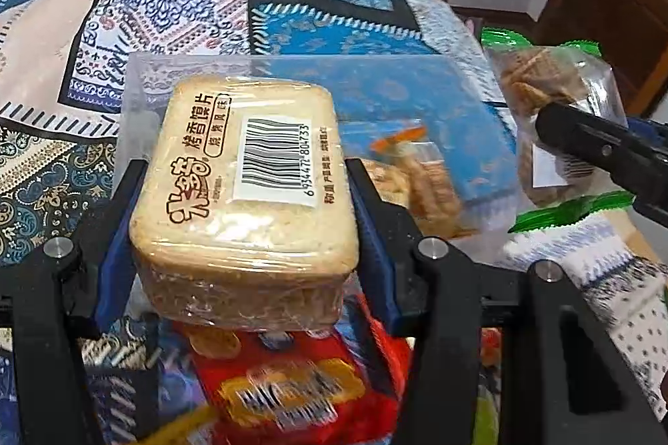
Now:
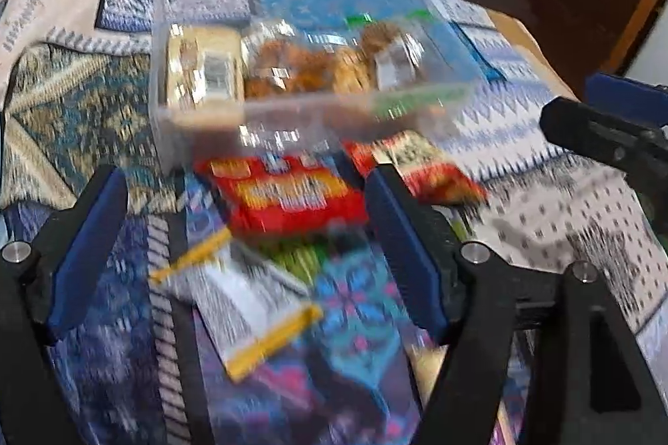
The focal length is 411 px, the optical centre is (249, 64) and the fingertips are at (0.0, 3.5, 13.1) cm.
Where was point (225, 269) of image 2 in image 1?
out of view
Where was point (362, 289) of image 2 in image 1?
out of view
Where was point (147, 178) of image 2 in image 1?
[111, 320]
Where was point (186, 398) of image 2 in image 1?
out of view
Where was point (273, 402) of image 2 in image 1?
out of view
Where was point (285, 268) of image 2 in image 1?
out of view
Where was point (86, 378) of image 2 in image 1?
out of view
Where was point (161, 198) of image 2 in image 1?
[128, 352]
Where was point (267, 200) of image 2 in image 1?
[260, 414]
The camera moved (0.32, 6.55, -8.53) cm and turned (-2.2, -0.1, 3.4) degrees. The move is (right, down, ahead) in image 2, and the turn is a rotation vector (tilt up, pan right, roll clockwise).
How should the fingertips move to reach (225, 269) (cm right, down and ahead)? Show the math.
Match in image 1: out of view, so can't triangulate
Estimated depth ≈ 20.7 cm
Right of the camera ≈ -1.3 cm
Down from the camera ≈ 11.4 cm
Offset = (right, down, depth) − fingertips = (-1.3, 11.4, 20.7) − (0.0, 3.5, 13.1) = (-1.3, 7.9, 7.6) cm
Between the fingers? no
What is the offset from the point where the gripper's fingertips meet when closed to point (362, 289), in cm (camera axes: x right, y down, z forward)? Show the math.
Match in image 1: out of view, so can't triangulate
Estimated depth ≈ 22.0 cm
Right of the camera ≈ 7.0 cm
Down from the camera ≈ 14.0 cm
Offset = (right, down, depth) − fingertips = (7.0, 14.0, 22.0) − (0.0, 3.5, 13.1) = (7.0, 10.5, 8.9) cm
Between the fingers? no
